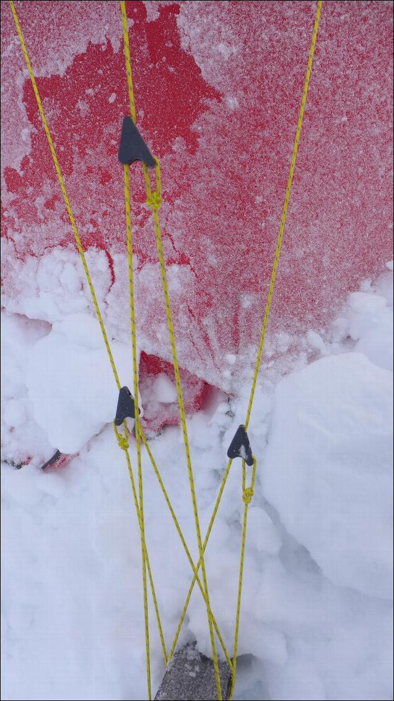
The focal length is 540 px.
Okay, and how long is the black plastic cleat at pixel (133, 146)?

about 4.4 cm

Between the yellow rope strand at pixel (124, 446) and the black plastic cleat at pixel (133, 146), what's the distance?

about 27.1 cm

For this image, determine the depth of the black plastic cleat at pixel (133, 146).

about 42.7 cm

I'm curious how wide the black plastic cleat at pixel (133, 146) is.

about 2.2 cm

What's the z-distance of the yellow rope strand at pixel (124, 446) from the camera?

about 52.0 cm

